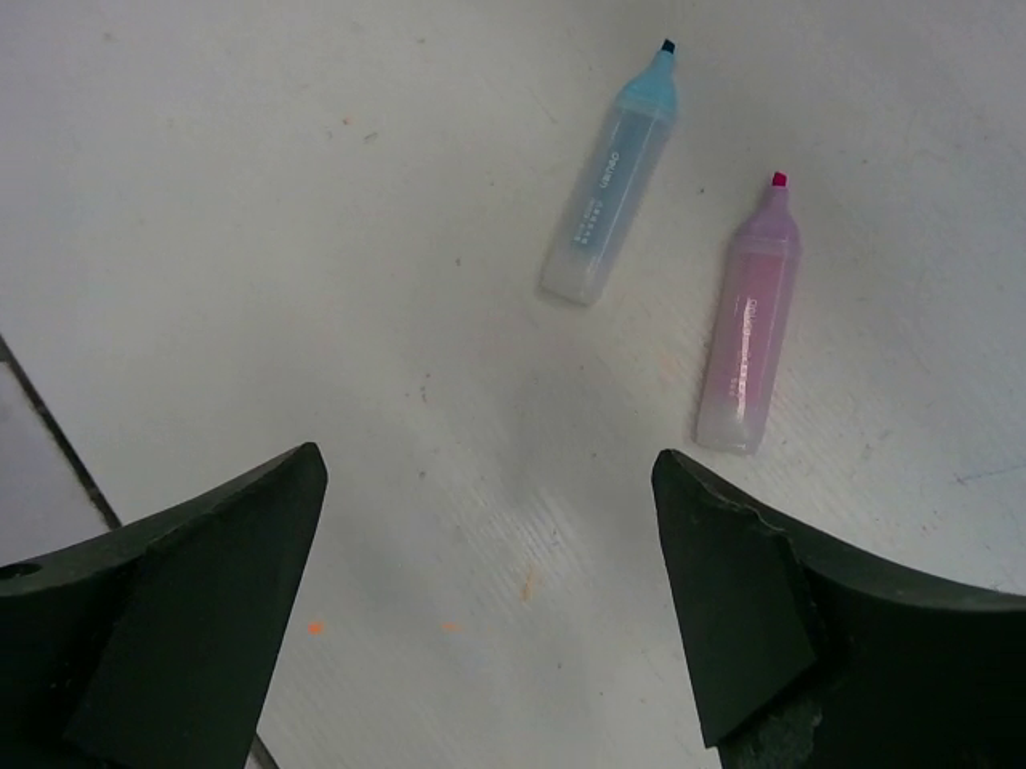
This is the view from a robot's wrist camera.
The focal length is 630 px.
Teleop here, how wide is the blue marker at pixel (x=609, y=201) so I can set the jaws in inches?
Best guess: 0.9 in.
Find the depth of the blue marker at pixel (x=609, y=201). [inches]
That's 9.3 in.
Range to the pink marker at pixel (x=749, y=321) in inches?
Approximately 8.9 in.
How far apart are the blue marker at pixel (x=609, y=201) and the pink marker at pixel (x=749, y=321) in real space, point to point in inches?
I get 2.7 in.
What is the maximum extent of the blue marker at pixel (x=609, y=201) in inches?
About 4.1 in.
